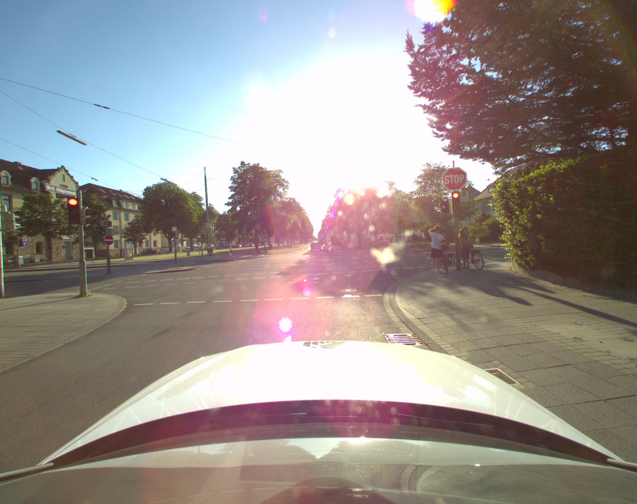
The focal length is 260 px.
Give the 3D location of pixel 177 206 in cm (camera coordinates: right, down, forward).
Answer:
(-3168, -1013, 5853)

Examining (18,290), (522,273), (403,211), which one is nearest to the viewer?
(522,273)

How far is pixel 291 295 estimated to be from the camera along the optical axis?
763 centimetres

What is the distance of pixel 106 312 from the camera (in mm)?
6174

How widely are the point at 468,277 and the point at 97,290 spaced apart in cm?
1364

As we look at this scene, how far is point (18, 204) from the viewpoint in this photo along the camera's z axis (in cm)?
4139

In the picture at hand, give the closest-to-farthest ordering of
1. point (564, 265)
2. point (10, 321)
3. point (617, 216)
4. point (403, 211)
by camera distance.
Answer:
point (617, 216) < point (10, 321) < point (564, 265) < point (403, 211)

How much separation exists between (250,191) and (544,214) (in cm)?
3498

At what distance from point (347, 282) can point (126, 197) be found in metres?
80.7

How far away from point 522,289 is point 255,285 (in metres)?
8.00

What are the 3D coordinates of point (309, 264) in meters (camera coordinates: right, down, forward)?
(-0.57, 0.73, 15.92)

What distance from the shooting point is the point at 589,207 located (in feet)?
17.4

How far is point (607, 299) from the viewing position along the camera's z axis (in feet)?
15.9

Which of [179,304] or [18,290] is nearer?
[179,304]

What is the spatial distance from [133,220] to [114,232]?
51.6 m

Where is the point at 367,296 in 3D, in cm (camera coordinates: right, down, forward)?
(134, 118, 713)

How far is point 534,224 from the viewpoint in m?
6.86

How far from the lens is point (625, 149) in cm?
464

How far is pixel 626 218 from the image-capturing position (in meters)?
4.74

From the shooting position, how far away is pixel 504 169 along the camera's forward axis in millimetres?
9907

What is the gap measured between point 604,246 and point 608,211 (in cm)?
70

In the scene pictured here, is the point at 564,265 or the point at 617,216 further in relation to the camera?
the point at 564,265

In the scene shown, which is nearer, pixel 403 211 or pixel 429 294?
pixel 429 294
